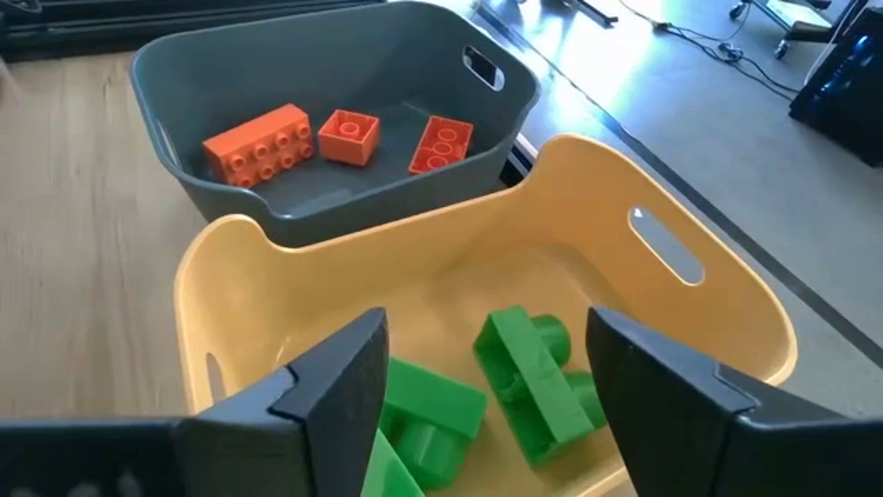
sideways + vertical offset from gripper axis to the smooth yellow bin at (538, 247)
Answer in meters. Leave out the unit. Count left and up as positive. (-0.042, -0.036)
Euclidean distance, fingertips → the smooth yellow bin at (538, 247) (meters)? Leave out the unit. 0.164
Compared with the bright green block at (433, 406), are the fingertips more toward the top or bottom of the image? top
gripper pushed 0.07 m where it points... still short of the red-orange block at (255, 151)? yep
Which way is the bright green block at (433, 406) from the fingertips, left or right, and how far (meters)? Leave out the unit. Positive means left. 0.017
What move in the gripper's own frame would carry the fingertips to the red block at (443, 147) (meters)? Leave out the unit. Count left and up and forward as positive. (0.015, 0.015, 0.212)
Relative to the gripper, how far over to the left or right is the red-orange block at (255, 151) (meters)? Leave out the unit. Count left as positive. 0.130
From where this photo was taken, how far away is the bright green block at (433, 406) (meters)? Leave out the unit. 0.179
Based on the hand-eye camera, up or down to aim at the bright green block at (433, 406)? down
